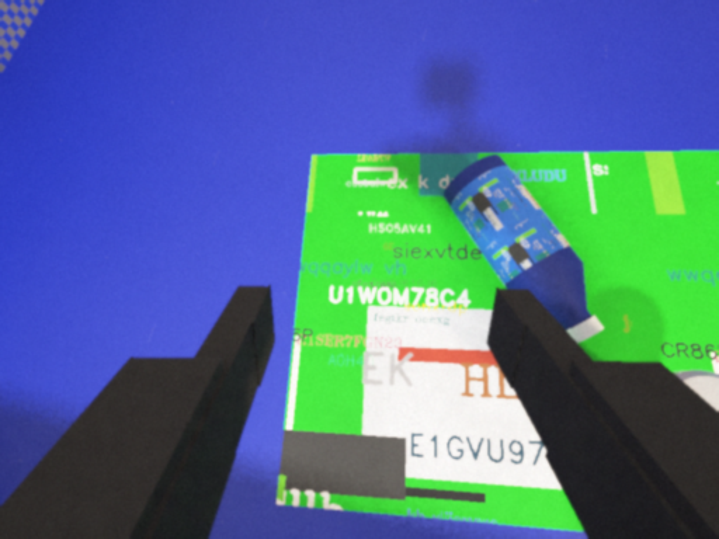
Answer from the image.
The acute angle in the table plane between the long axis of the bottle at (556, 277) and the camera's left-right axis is 62°.
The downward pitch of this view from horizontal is 72°.
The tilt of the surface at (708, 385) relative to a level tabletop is 0°.
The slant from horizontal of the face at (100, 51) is 0°.
